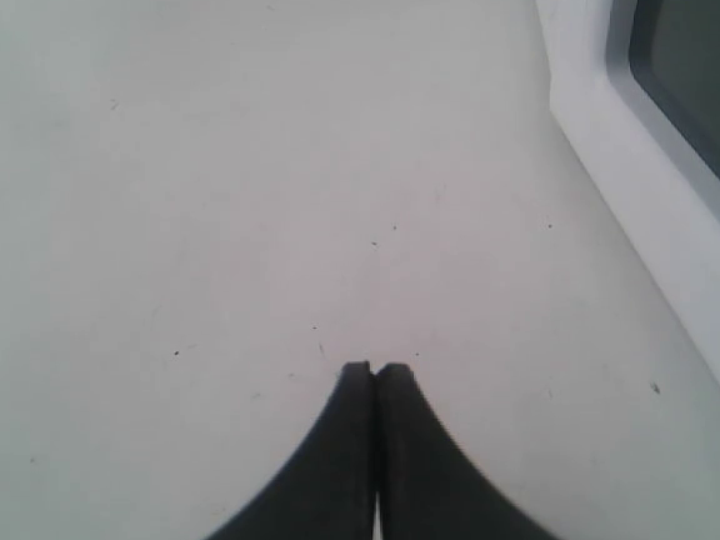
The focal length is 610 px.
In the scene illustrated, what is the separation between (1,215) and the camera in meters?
0.394

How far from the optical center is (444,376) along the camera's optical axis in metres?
0.274

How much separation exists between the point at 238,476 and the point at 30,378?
12.3cm

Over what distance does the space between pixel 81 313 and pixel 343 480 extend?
0.942 ft

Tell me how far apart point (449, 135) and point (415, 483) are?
0.335 m

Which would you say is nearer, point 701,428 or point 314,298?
point 701,428

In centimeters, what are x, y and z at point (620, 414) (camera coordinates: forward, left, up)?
(25.2, -10.5, -5.8)

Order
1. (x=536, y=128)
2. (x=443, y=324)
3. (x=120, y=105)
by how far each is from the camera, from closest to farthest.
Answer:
(x=443, y=324) < (x=536, y=128) < (x=120, y=105)

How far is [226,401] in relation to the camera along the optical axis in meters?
0.278

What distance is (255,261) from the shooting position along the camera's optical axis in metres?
0.337

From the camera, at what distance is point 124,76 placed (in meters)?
0.497

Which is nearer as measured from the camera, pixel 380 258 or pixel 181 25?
pixel 380 258

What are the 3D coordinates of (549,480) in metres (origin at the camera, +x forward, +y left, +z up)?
(0.238, -0.072, -0.080)

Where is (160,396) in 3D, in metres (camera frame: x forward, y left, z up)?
(0.285, 0.090, -0.057)

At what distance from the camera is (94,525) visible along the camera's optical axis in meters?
0.248

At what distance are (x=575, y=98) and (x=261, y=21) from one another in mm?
311

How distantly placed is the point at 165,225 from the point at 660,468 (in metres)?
0.282

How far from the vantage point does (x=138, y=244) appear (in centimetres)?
35.8

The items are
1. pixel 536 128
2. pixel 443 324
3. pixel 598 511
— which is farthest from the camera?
pixel 536 128

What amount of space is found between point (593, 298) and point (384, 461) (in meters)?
0.227

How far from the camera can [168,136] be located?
430 millimetres

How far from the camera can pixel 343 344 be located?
0.957ft

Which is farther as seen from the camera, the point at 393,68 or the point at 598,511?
the point at 393,68
